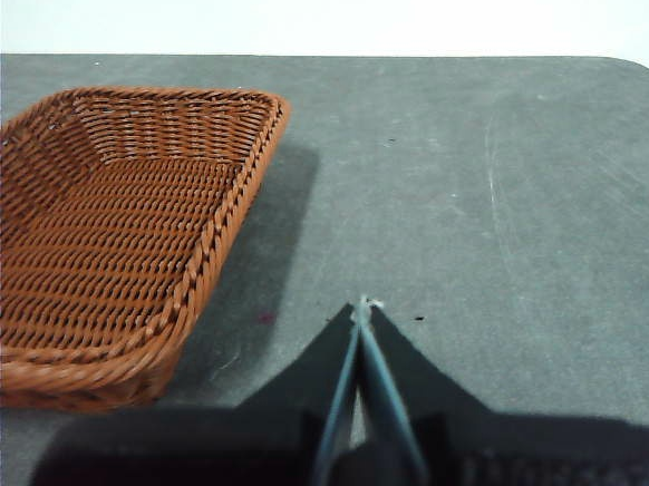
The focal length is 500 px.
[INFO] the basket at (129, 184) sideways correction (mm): 179 left
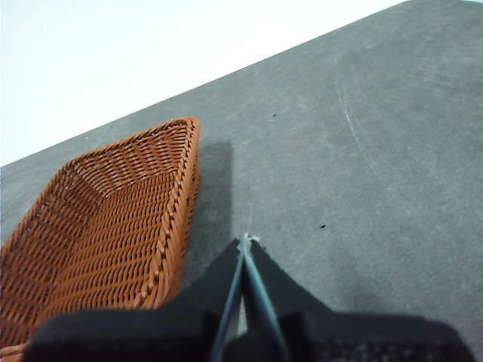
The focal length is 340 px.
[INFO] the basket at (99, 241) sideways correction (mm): 155 left
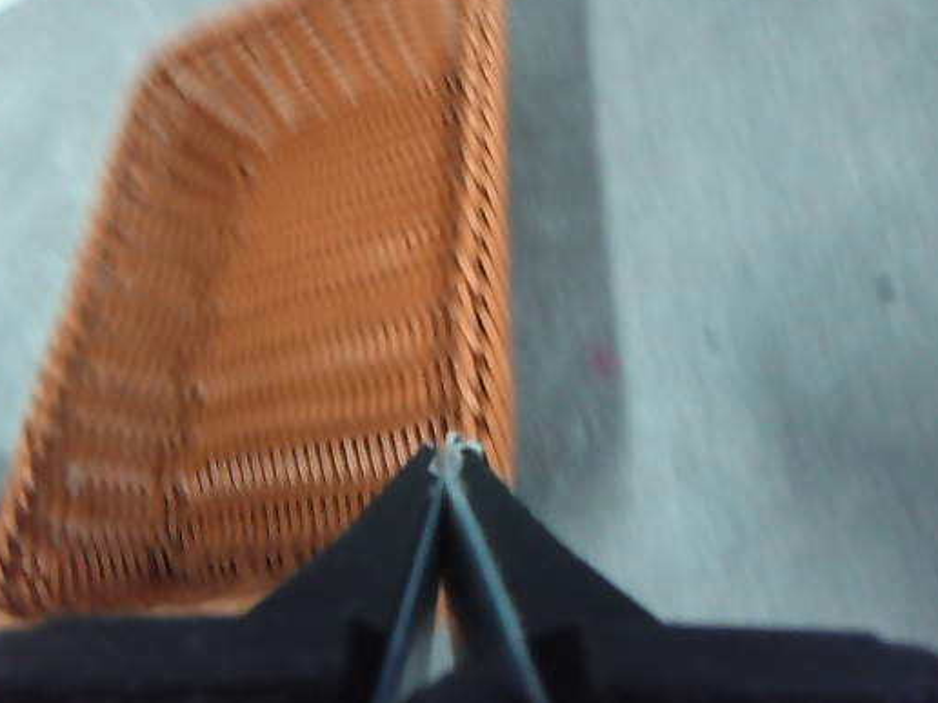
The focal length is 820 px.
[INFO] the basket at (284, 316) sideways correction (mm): 71 left
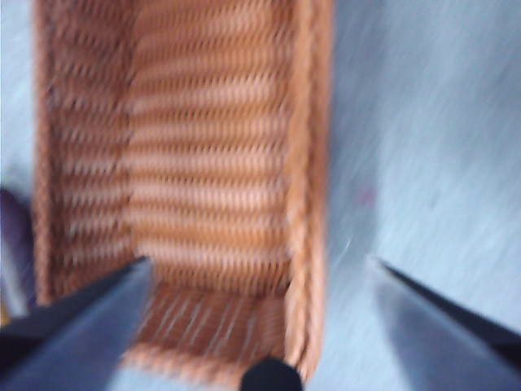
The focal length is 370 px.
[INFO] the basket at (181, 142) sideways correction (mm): 61 left
